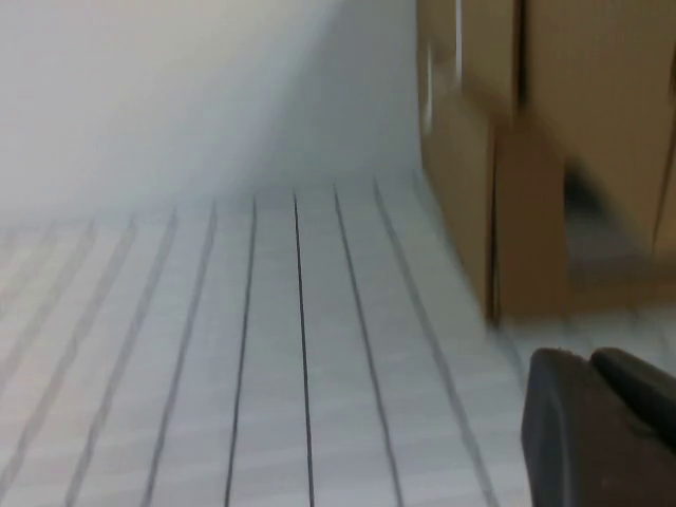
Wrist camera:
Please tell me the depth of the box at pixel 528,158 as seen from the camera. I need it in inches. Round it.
Somewhere near 17 in.
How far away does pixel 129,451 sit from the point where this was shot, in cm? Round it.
About 41 cm.
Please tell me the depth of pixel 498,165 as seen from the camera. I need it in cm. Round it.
I'd say 44 cm.
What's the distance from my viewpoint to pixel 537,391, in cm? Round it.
That's 11 cm.
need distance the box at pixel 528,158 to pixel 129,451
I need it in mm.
I'd say 323 mm.
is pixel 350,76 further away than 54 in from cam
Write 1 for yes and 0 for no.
0
